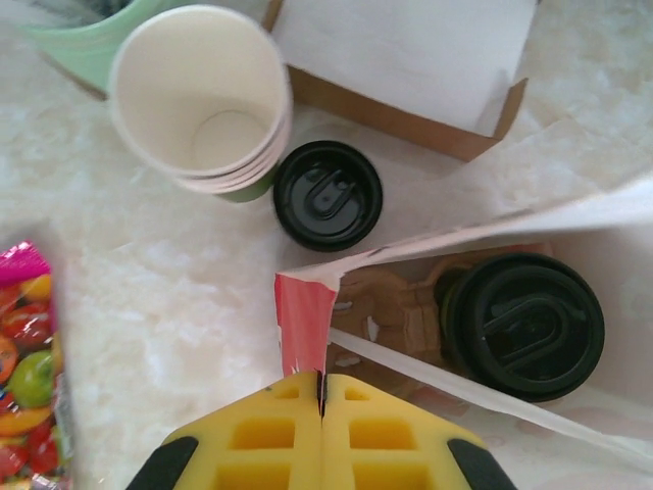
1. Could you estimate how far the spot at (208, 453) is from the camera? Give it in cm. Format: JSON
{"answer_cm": 6.0}
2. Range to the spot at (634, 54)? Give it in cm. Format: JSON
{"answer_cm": 38.4}
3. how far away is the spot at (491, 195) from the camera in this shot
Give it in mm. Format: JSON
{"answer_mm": 367}
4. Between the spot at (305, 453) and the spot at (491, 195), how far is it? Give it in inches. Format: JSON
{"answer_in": 13.9}
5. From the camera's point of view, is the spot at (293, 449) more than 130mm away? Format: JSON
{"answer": false}
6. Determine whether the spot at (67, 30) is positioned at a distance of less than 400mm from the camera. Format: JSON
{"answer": true}
